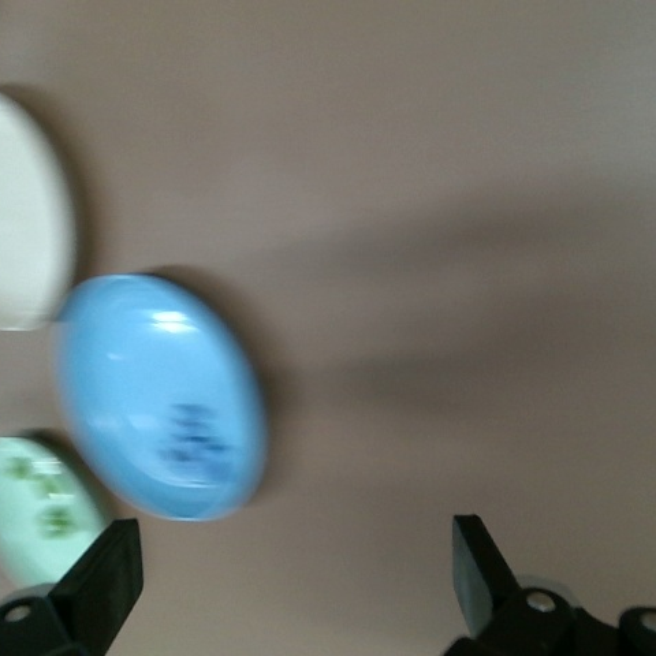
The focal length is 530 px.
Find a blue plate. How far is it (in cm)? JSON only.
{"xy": [157, 381], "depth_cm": 40.4}
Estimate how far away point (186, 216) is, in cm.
36.7
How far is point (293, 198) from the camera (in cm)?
32.2
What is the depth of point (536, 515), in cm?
30.0
